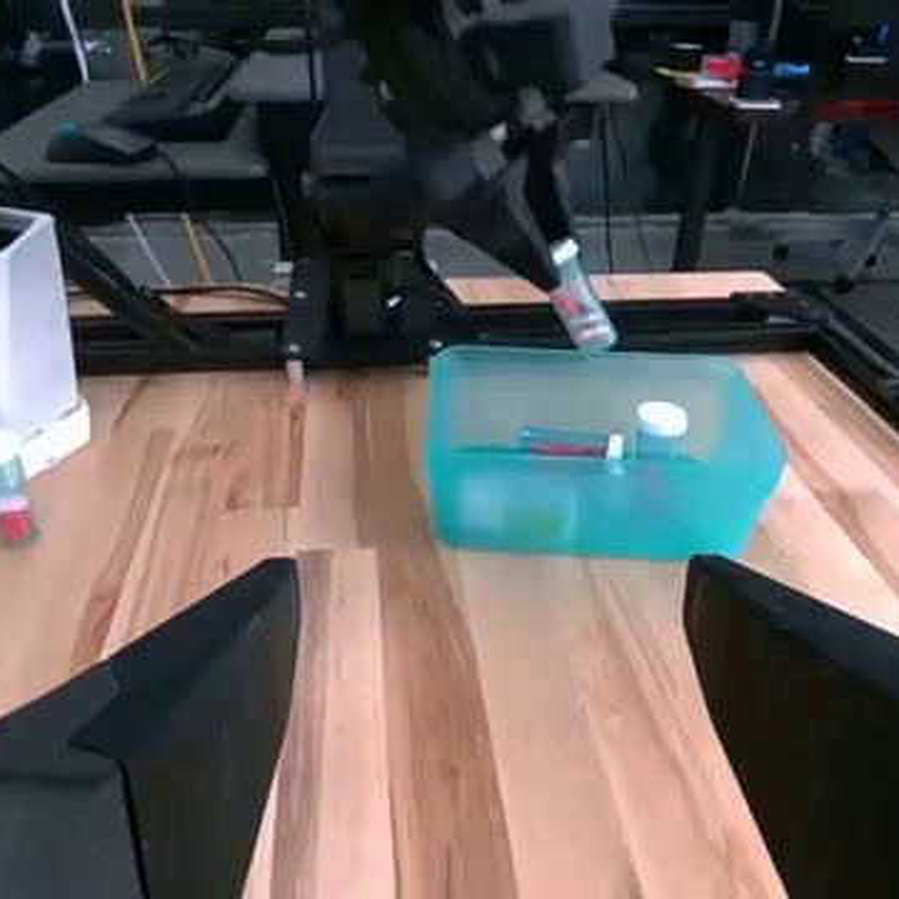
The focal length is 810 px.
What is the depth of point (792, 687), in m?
0.08
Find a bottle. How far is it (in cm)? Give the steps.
Location: (573, 298)
Edges: (553, 247), (598, 350)
Apparent span = √((598 - 553)² + (350 - 247)²) = 112 px
Physical span ≈ 5.9 cm
Depth = focal length × physical span / apparent span = 810 × 5.9 / 112 = 42.7 cm
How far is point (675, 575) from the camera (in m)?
0.42
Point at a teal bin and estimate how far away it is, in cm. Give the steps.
Location: (650, 503)
Edges: (427, 446), (782, 462)
Apparent span = √((782 - 427)² + (462 - 446)²) = 355 px
Physical span ≈ 17.5 cm
Depth = focal length × physical span / apparent span = 810 × 17.5 / 355 = 39.9 cm
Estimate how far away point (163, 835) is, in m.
0.06
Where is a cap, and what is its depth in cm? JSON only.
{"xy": [663, 415], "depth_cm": 43.7}
